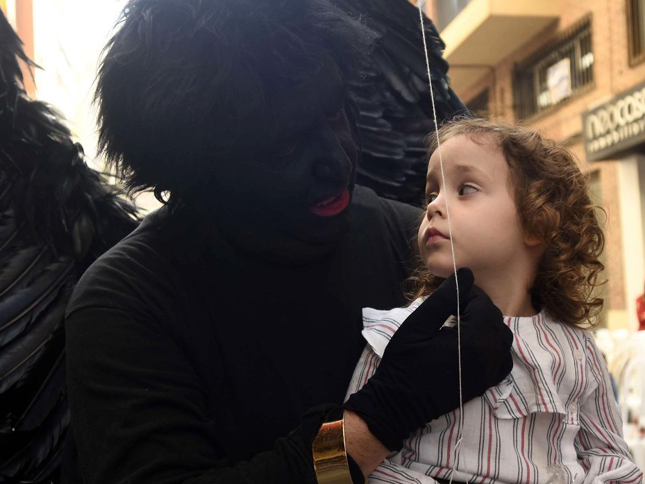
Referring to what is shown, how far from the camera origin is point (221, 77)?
3.29 ft

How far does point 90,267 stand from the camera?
3.76 feet

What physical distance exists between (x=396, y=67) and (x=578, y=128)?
26.9ft

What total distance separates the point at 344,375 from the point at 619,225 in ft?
25.9

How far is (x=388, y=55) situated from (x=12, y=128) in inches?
34.6

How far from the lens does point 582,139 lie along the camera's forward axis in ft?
29.7

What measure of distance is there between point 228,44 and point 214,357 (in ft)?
1.49

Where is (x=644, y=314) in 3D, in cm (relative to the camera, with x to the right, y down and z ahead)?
(213, 48, 494)

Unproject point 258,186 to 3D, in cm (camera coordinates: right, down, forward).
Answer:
(-9, -8, 106)

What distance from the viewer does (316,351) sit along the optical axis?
3.76 ft

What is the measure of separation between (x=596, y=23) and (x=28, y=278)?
7789 millimetres

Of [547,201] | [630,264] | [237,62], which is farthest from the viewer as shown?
[630,264]

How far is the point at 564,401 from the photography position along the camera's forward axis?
1147 millimetres

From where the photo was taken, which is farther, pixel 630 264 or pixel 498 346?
pixel 630 264

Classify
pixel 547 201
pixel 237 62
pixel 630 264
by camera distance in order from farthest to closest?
pixel 630 264 → pixel 547 201 → pixel 237 62

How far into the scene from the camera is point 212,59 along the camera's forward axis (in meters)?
1.00

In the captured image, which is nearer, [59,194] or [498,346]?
[498,346]

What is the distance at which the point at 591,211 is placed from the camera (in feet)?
4.24

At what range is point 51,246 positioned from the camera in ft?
4.43

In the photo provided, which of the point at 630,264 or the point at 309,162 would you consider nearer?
the point at 309,162

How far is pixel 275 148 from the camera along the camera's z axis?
1.05 m

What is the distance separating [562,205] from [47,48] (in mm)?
1061

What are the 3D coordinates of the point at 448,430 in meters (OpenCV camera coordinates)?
(0.18, 0.27, 1.08)
